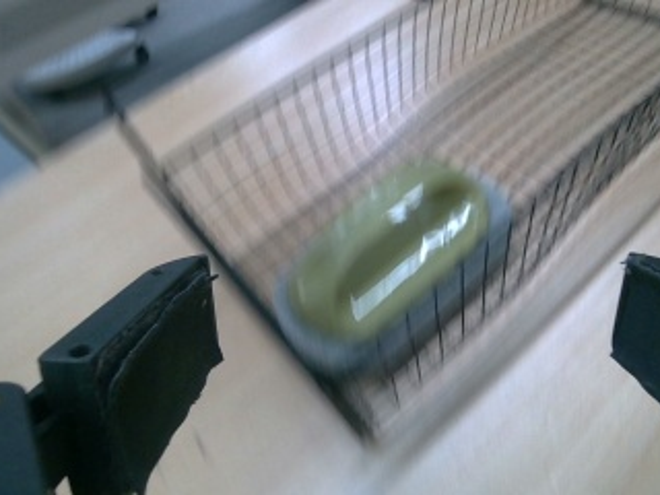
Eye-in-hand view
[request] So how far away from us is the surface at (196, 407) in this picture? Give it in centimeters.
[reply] 23.2 cm.
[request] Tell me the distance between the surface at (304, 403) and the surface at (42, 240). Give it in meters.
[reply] 0.246 m.
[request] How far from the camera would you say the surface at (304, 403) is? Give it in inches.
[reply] 8.7 in.
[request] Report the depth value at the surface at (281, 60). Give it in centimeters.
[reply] 40.7 cm.
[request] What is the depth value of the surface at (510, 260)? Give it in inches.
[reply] 9.2 in.
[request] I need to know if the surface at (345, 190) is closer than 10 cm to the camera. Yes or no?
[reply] No.
